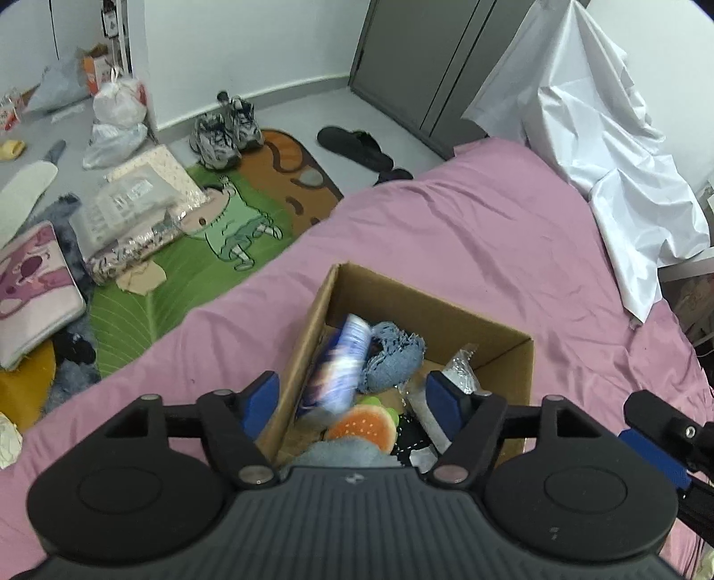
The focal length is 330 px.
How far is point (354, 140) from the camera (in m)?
1.022
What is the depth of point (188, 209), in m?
0.803
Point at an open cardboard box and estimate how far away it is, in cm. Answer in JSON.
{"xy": [451, 308], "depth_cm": 21.0}
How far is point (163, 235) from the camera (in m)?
0.734
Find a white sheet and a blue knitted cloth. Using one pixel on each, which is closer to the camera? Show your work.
White sheet: at (594, 134), depth ~ 50.0 cm
Blue knitted cloth: at (393, 357), depth ~ 23.6 cm
Comparison: 23.6 < 50.0
Closer: blue knitted cloth
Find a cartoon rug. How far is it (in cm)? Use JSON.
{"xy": [232, 232], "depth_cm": 82.0}
